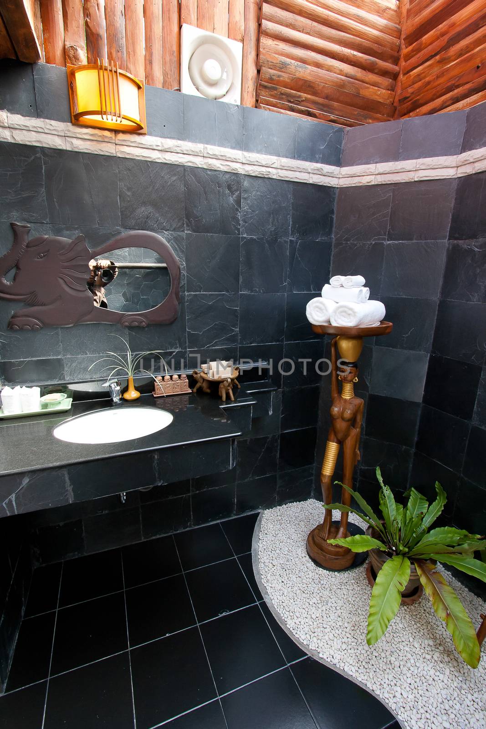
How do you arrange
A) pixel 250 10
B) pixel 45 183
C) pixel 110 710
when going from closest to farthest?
pixel 110 710 < pixel 45 183 < pixel 250 10

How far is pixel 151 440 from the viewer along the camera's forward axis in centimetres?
158

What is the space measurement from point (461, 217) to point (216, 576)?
8.14ft

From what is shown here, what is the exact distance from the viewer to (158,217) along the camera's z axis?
1968mm

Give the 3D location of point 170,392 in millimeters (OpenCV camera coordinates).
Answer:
(-434, 164, 2107)

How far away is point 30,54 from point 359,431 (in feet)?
7.84

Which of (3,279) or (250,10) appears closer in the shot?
(3,279)

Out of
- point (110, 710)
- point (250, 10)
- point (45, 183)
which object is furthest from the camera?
point (250, 10)

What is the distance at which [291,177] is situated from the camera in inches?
86.7

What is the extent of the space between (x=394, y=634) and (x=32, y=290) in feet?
8.26

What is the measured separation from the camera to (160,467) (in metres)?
1.55

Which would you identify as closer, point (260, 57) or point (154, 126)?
point (154, 126)

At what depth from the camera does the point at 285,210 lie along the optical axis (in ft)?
7.36

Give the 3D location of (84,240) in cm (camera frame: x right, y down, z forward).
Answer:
(-82, -64, 184)

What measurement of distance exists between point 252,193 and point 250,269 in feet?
1.45

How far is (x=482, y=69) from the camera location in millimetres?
2094

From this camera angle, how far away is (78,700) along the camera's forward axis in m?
1.48

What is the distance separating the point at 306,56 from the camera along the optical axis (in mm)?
2322

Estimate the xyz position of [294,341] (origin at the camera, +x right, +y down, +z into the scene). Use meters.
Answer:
(0.36, -0.16, 2.48)

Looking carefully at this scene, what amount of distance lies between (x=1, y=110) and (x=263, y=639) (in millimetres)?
2788

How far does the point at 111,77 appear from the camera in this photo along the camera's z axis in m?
1.58

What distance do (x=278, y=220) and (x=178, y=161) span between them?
2.24 feet
